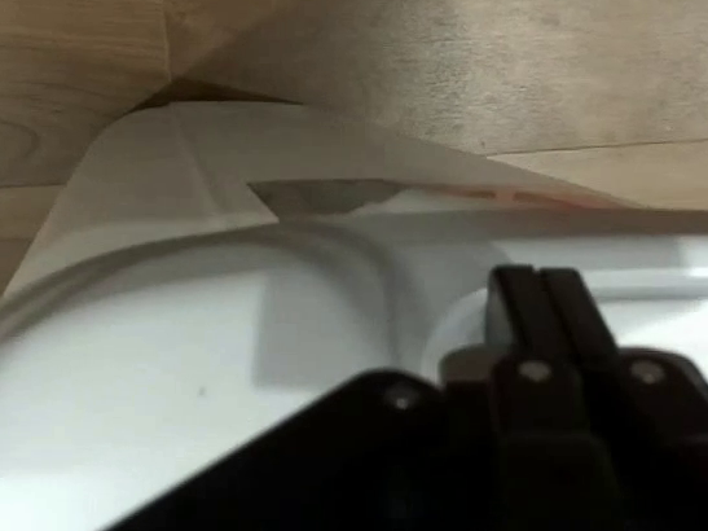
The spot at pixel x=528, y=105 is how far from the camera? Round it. 31 in
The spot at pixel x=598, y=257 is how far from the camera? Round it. 7 in
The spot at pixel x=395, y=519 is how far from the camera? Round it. 5 in
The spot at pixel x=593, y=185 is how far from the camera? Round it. 32 in
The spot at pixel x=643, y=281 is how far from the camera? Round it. 7 in
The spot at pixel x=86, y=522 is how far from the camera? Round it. 6 in
